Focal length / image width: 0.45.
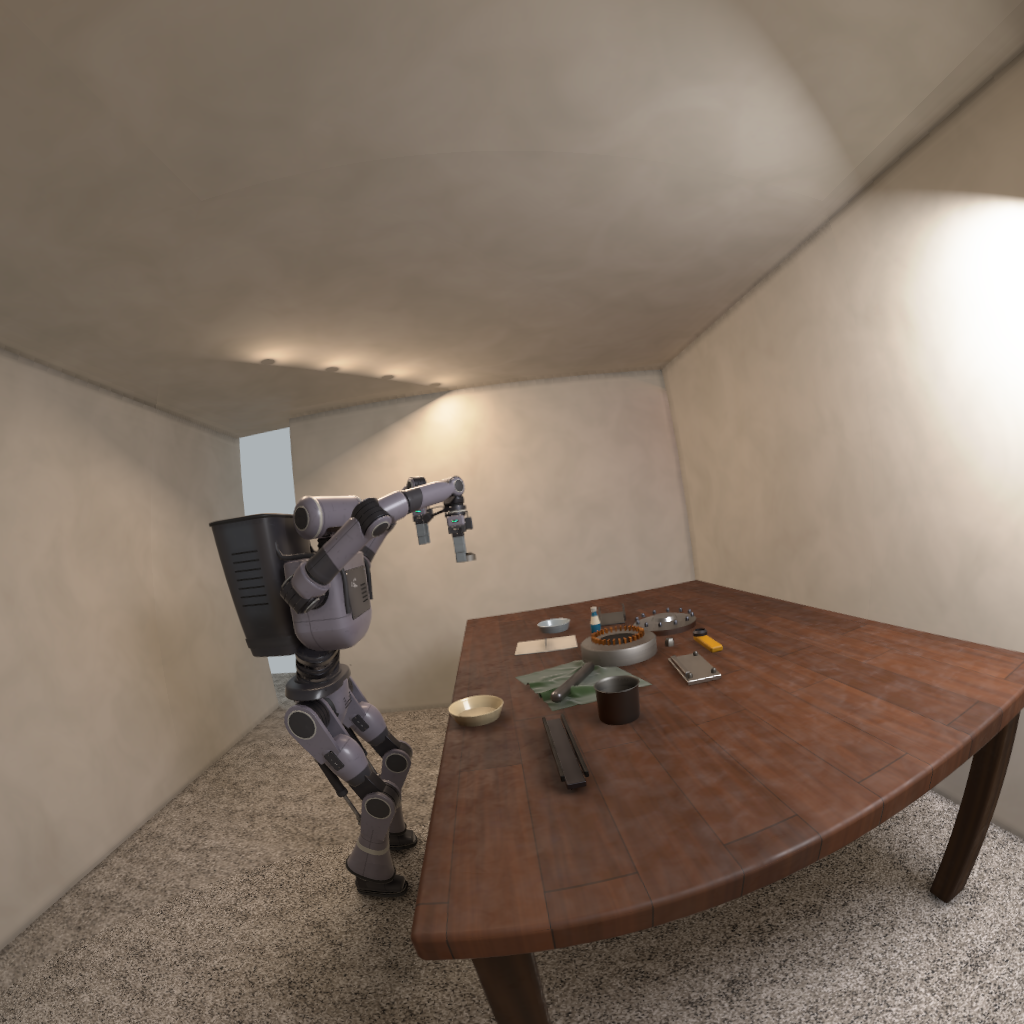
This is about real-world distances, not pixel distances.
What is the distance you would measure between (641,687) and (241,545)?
123.0 cm

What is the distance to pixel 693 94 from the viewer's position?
2.489 ft

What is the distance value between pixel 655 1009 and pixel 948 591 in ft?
5.055

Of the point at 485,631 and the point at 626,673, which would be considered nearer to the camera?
the point at 626,673

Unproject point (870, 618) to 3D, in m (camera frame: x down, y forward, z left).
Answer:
(0.439, 1.460, -1.478)

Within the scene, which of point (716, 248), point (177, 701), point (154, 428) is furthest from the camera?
point (154, 428)

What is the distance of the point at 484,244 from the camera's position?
1460mm

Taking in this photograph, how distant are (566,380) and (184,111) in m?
2.911

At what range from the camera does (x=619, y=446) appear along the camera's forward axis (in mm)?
3241

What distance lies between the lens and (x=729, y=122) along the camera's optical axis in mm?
846

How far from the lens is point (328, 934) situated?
95.7cm

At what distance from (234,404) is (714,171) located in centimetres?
285.5

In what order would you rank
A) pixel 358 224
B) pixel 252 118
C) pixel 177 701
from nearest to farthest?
pixel 252 118, pixel 358 224, pixel 177 701

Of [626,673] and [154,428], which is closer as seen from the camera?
[626,673]

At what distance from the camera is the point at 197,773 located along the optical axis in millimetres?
1981

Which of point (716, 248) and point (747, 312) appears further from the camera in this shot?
point (747, 312)

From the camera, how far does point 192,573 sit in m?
2.470

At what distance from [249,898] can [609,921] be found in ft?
5.168

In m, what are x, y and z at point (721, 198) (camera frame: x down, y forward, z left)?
(-1.085, 1.219, -0.725)

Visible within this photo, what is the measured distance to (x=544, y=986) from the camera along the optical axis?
2.483ft

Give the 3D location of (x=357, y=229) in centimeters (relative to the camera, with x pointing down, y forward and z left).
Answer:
(-90.9, 123.1, 49.7)

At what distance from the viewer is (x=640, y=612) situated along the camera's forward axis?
2063mm

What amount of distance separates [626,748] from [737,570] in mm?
2102
